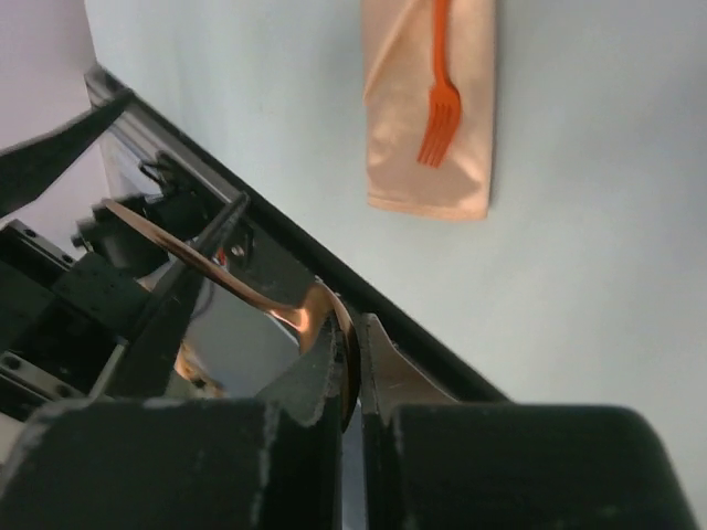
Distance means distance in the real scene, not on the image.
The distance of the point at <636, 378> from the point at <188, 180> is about 50.2 centimeters.
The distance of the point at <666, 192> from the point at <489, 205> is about 9.7 centimeters.
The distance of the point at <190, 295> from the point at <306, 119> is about 21.1 centimeters.
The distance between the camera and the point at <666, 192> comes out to 21.3 centimeters.
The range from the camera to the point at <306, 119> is 36.3 centimeters.
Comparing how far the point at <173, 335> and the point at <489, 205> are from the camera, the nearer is the point at <173, 335>.
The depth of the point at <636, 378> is 26.6 centimeters.
